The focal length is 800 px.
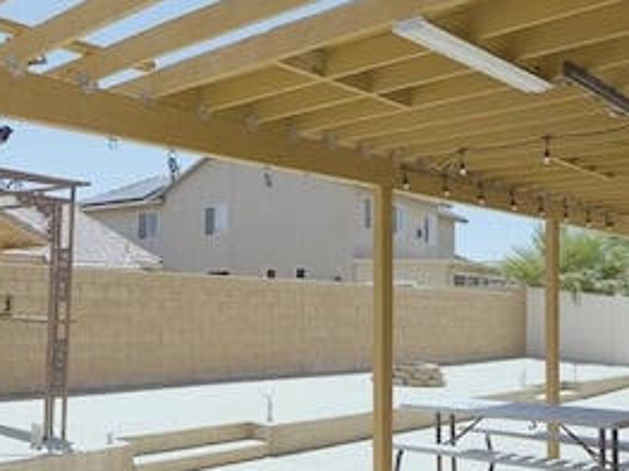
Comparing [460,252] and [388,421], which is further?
[460,252]

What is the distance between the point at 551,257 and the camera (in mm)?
8416

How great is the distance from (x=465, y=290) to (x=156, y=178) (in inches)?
510

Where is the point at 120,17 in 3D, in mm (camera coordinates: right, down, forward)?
(-739, -824, 3030)

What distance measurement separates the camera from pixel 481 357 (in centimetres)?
1792

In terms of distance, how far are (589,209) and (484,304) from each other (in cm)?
912

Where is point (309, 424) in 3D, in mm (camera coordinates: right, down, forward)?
(-65, 2008, 8490)

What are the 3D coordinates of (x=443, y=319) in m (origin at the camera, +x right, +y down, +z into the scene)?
(2.58, 1.72, 16.75)

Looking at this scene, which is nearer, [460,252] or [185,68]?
[185,68]

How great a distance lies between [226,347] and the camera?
12309 mm

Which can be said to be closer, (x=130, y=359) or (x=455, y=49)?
(x=455, y=49)

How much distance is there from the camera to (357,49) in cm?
404

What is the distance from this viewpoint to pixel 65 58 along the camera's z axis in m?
3.93

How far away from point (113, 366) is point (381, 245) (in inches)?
228

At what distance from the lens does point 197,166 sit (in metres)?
23.4

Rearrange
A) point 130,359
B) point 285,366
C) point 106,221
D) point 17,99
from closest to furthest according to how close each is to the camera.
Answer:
1. point 17,99
2. point 130,359
3. point 285,366
4. point 106,221

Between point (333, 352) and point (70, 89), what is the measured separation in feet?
35.9

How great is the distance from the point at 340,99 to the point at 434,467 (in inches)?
175

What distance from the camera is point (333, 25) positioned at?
3.42 m

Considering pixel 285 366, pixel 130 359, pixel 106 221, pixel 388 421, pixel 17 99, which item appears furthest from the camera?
pixel 106 221

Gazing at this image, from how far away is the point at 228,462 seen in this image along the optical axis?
7470 mm

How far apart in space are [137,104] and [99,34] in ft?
2.57

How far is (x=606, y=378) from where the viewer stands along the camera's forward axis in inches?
574
